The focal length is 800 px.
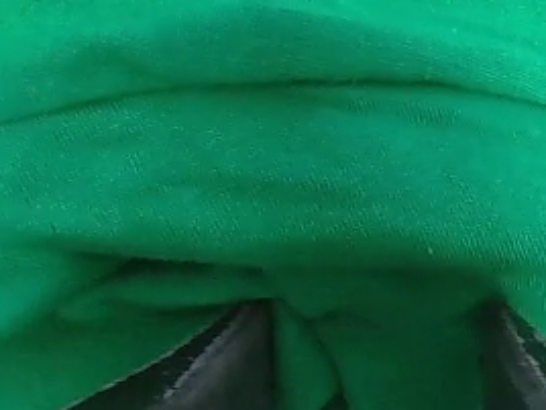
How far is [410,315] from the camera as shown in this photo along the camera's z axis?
0.13 m

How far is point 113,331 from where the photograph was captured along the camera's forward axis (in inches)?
5.28

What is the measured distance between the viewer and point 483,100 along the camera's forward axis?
0.12 metres

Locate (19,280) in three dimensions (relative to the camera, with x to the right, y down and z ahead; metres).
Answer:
(-0.036, 0.011, 0.123)

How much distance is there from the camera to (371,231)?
4.49 inches

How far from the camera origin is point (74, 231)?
0.11 metres

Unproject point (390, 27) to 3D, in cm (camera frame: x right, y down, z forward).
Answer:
(1.7, -2.5, 11.2)

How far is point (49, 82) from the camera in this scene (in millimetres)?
110

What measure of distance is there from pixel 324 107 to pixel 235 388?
0.04 meters

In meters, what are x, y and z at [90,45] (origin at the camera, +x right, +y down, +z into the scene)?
(-0.023, -0.021, 0.110)

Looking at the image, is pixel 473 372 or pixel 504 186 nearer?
pixel 504 186

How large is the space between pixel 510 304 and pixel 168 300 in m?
0.06

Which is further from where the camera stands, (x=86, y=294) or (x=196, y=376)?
(x=86, y=294)

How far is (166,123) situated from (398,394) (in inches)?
2.42

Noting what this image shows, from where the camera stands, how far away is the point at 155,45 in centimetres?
10.9

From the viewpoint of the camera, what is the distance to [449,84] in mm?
115

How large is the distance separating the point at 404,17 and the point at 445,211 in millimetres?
29

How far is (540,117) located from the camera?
117 mm

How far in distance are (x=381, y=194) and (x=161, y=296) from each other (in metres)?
0.04

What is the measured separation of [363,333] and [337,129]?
4.0 centimetres

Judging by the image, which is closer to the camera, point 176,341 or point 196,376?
point 196,376
